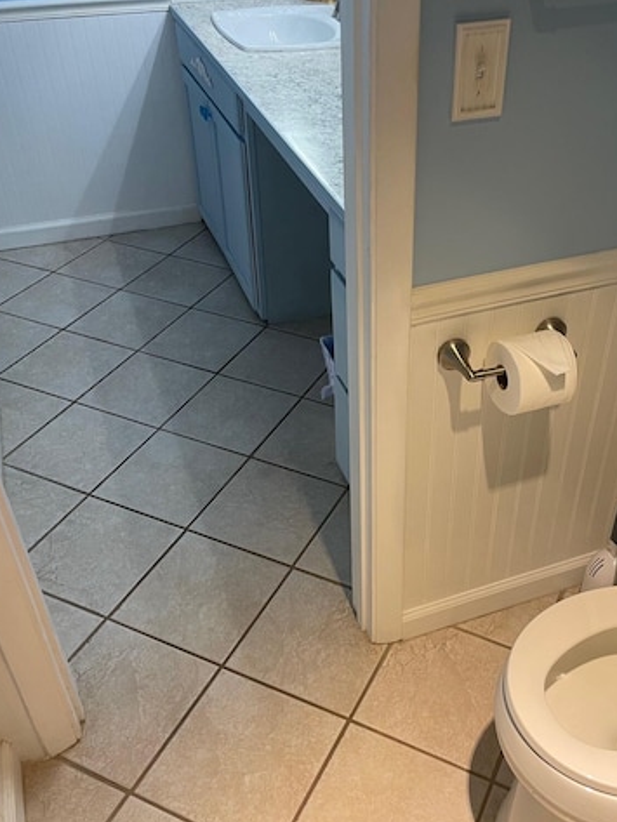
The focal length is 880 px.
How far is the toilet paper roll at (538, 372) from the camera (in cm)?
149.0
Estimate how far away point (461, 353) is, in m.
1.509
